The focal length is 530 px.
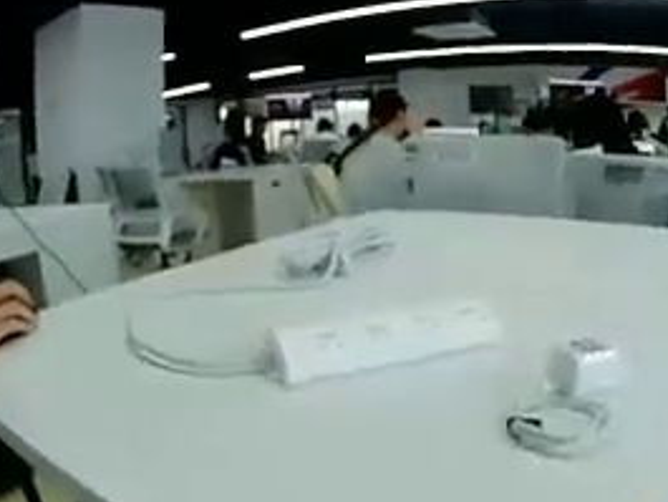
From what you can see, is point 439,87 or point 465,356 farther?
point 439,87

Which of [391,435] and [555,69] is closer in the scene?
[391,435]

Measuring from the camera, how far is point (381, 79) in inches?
205.47

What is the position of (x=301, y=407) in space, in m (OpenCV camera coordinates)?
(-0.025, 0.113, 0.375)

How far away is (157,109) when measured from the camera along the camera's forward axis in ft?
15.17

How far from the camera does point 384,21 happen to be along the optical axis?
5.18m

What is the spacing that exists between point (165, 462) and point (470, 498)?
187 mm

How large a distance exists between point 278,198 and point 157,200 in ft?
2.62

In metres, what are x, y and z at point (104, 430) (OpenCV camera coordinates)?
(-0.172, 0.127, 0.351)

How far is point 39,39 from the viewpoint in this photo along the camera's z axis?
440.9 cm

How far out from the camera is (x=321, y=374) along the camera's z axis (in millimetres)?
421

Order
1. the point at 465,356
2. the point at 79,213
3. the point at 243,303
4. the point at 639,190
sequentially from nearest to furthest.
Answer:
the point at 465,356 → the point at 243,303 → the point at 639,190 → the point at 79,213

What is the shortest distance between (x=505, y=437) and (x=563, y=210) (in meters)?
1.21

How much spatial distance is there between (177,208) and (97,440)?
3429 mm

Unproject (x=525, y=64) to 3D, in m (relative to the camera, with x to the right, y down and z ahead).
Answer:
(1.872, -1.920, 4.892)

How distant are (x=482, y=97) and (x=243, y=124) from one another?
235.2 cm

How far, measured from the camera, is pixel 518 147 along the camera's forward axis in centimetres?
142.0

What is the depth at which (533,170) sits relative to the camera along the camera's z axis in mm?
1396

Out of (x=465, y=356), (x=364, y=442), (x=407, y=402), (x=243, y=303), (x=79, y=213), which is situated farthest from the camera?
(x=79, y=213)

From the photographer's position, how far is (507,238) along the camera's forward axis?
967mm

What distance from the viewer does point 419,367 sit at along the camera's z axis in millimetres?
429

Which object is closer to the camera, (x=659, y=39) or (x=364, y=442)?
(x=364, y=442)

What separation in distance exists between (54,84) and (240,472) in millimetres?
5042
